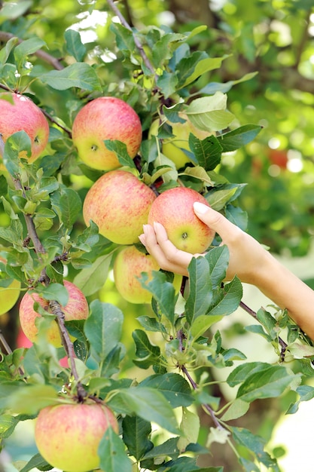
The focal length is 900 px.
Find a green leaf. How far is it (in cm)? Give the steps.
Pixel: (198, 289)
Endpoints: (192, 323), (201, 256)
Size in pixels = √((201 - 192)² + (323 - 256)²) = 68 px
Actual size ≈ 6.4 cm
Depth = focal length × actual size / size in pixels = 900 × 6.4 / 68 = 84.7 cm
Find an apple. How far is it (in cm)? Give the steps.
Pixel: (118, 206)
Endpoints: (115, 170), (122, 243)
Size in pixels = √((122 - 115)² + (243 - 170)²) = 73 px
Actual size ≈ 8.2 cm
Depth = focal length × actual size / size in pixels = 900 × 8.2 / 73 = 101.1 cm
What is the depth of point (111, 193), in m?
0.991
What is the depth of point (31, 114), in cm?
96.7
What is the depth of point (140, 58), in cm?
104.6
